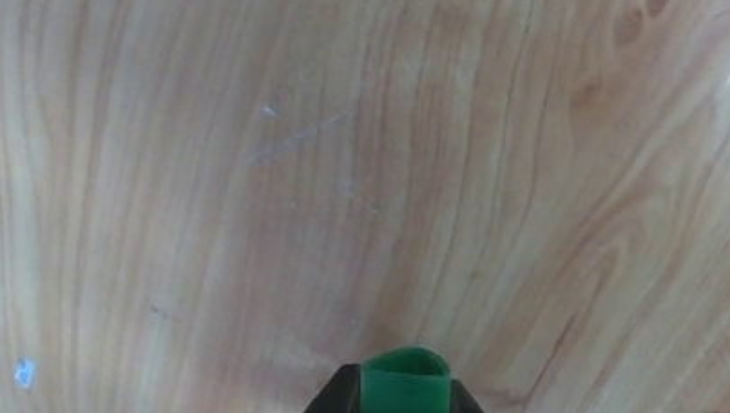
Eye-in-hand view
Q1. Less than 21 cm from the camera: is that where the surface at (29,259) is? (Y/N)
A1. Y

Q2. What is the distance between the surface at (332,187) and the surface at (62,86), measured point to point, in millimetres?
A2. The distance is about 53 mm.

